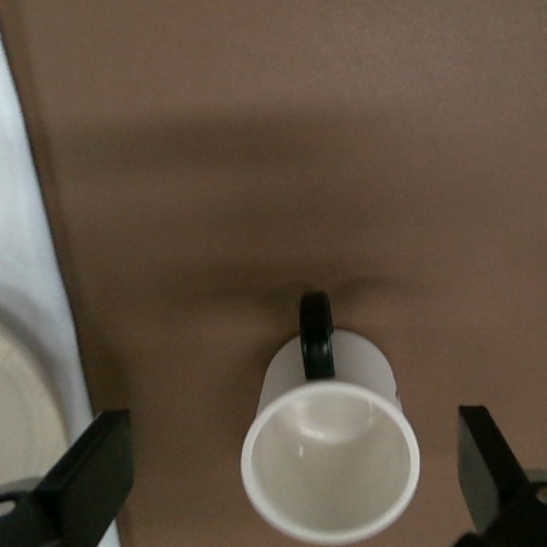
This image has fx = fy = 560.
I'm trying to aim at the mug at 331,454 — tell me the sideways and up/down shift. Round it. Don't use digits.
right by zero inches and down by five inches
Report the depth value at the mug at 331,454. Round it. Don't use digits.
fifteen inches
